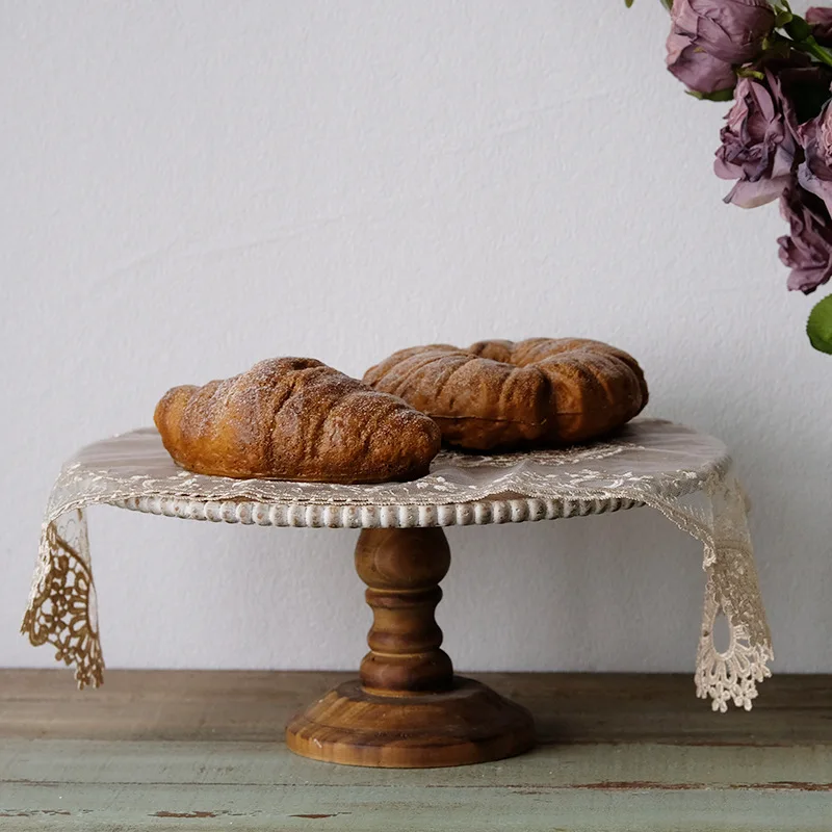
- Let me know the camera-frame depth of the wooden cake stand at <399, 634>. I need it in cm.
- 99.3 cm
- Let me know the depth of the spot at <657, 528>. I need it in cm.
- 118.4 cm
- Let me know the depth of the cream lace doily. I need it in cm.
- 85.2 cm
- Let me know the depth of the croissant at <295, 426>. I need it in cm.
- 88.9 cm
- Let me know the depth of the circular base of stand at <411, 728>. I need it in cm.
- 97.5 cm
